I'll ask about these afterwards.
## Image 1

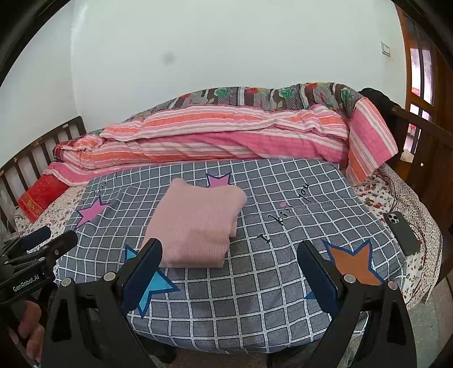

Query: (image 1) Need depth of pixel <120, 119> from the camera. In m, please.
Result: 0.887 m
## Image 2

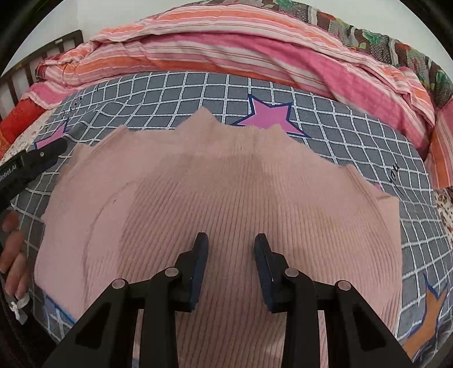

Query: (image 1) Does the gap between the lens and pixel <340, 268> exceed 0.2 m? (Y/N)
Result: Y
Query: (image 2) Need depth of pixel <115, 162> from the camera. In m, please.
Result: 0.172 m
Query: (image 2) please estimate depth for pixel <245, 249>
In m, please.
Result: 0.116 m
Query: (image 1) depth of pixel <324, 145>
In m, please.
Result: 0.544 m
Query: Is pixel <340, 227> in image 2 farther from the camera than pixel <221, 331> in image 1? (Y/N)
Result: N
